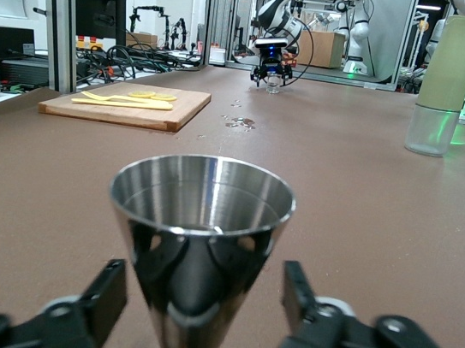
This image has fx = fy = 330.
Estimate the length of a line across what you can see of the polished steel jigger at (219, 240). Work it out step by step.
Actual span ≈ 4.1 cm
Opposite edges: (133, 269), (289, 217)
Span in the image = √((289 - 133)² + (269 - 217)²) = 164 px
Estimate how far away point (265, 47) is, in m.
1.103
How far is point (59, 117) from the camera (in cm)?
54.1
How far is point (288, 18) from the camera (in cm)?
116.1
